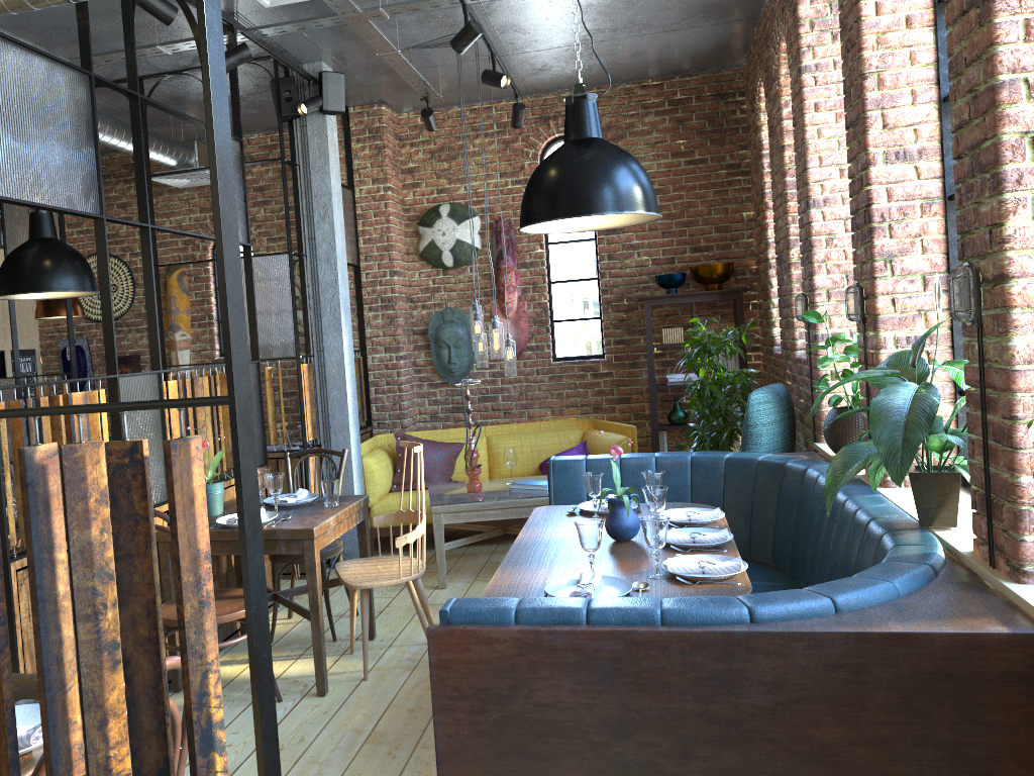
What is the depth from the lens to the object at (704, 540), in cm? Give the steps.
Edge pixels: (666, 538), (732, 538)
Real size across the view ≈ 24.6 cm
Size in pixels = 732 - 666 = 66 px
Focal length ≈ 890 px
Distance = focal length * real size / size in pixels = 890 * 24.6 / 66 = 331.7 cm
